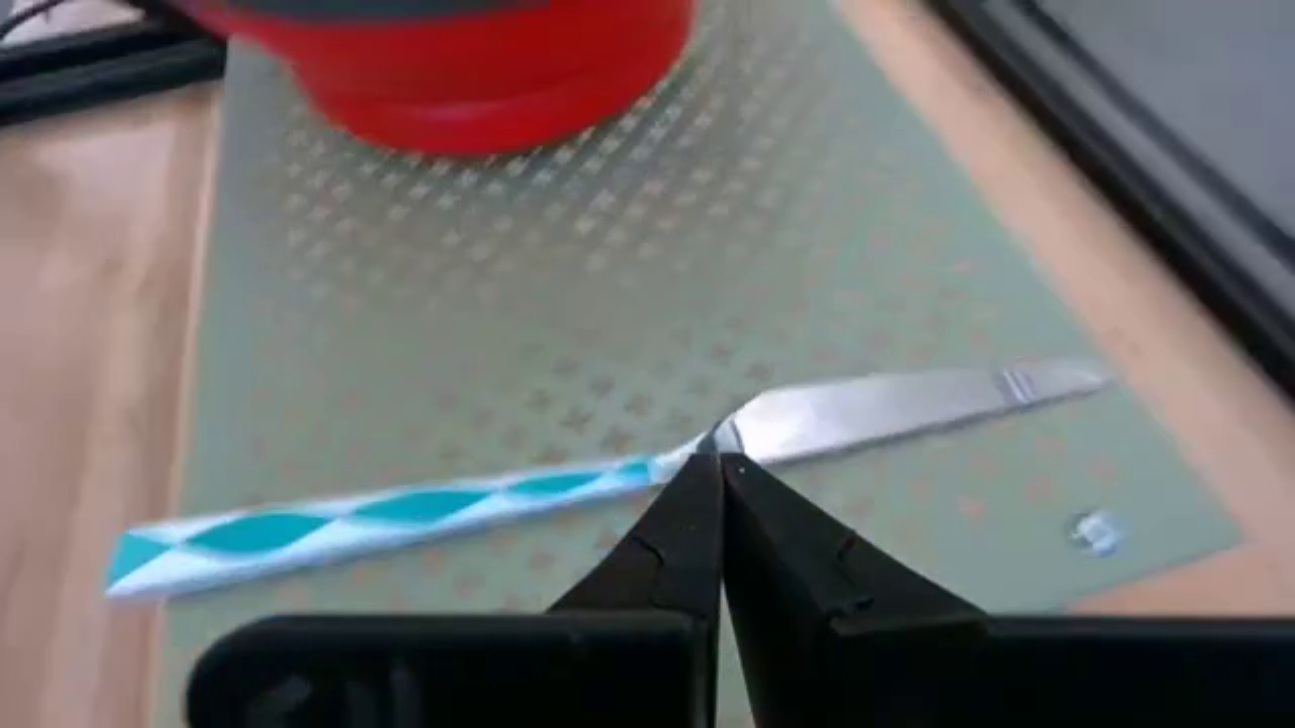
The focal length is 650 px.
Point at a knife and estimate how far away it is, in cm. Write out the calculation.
Pixel: (806, 421)
Opposite edges: (110, 571), (1087, 360)
Size in pixels = sqrt((1087 - 110)**2 + (571 - 360)**2) = 1000 px
Real size ~ 23.2 cm
Distance = focal length * real size / size in pixels = 650 * 23.2 / 1000 = 15.1 cm
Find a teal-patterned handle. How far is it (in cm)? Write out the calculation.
Pixel: (191, 555)
Opposite edges: (110, 566), (647, 488)
Size in pixels = sqrt((647 - 110)**2 + (566 - 488)**2) = 543 px
Real size ~ 12.0 cm
Distance = focal length * real size / size in pixels = 650 * 12.0 / 543 = 14.4 cm
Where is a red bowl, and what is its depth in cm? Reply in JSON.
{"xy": [482, 81], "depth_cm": 16.8}
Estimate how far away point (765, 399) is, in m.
0.158
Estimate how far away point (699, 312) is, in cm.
17.4
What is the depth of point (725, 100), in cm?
21.8
